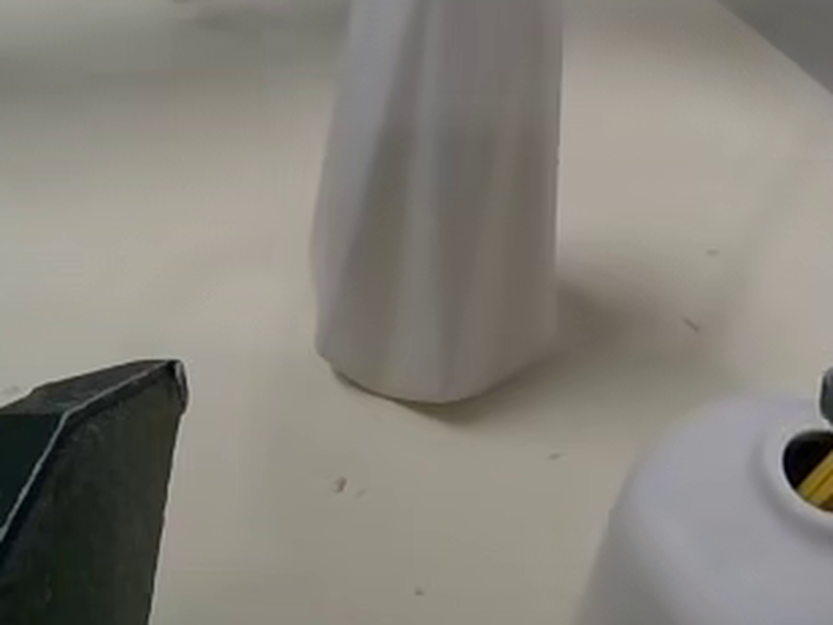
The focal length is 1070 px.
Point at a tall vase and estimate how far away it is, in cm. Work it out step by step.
Location: (442, 155)
Opposite edges: (331, 131), (558, 138)
Size in the image = sqrt((558 - 331)^2 + (138 - 131)^2) = 227 px
Real size: about 5.8 cm
Distance from the camera = focal length * real size / size in the image = 1070 * 5.8 / 227 = 27.3 cm
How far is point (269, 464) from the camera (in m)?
0.299
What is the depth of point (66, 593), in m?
0.071
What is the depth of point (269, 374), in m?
0.321
